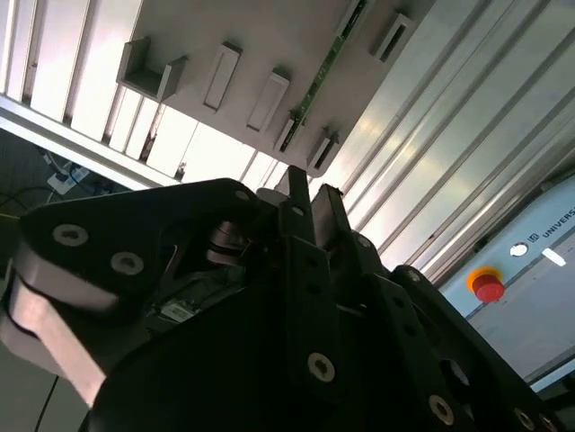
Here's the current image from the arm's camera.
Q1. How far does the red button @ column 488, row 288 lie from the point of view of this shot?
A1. I'd say 36.7 centimetres.

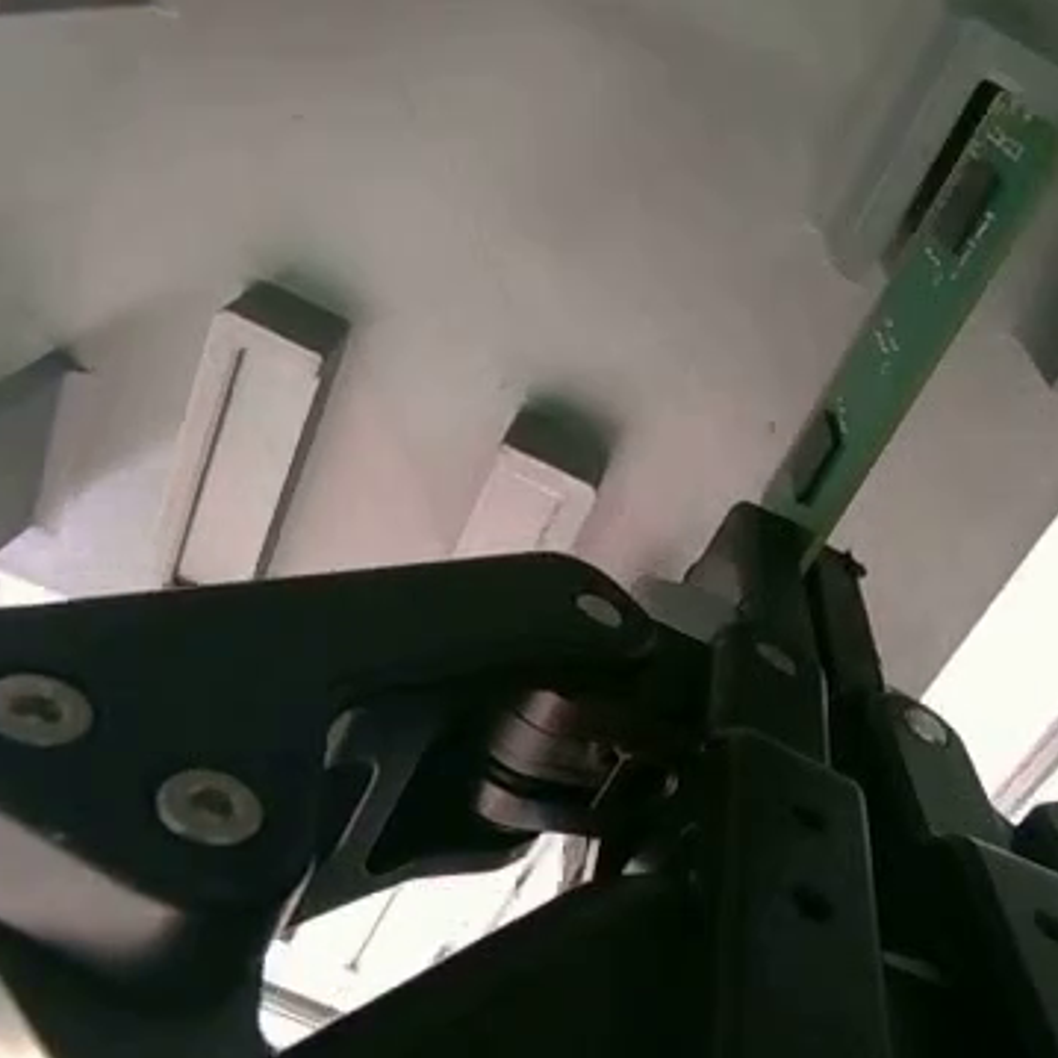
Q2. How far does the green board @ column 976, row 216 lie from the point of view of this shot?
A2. I'd say 15.5 centimetres.

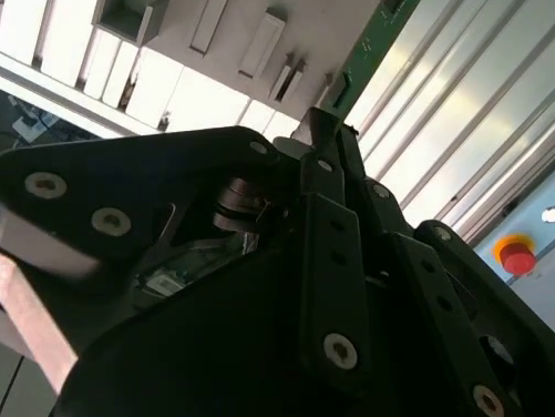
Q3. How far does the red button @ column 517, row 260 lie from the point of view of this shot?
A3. I'd say 39.3 centimetres.

